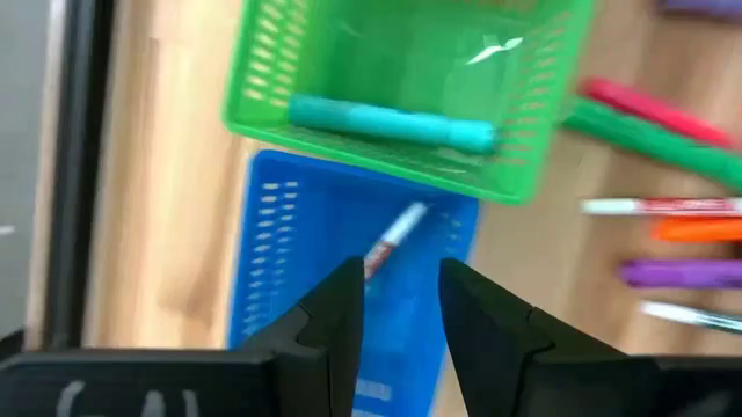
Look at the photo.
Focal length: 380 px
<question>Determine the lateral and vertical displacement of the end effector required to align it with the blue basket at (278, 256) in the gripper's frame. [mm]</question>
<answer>68 mm left and 48 mm down</answer>
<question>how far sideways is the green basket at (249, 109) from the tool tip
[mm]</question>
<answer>74 mm left</answer>
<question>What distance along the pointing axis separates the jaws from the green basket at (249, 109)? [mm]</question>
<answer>103 mm</answer>
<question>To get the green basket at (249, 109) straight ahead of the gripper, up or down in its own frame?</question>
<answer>up</answer>
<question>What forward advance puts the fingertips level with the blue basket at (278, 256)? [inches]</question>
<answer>4.3 in</answer>
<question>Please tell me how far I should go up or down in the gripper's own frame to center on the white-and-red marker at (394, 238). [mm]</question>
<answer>38 mm down</answer>
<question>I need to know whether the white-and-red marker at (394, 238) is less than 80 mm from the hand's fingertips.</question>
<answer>nope</answer>
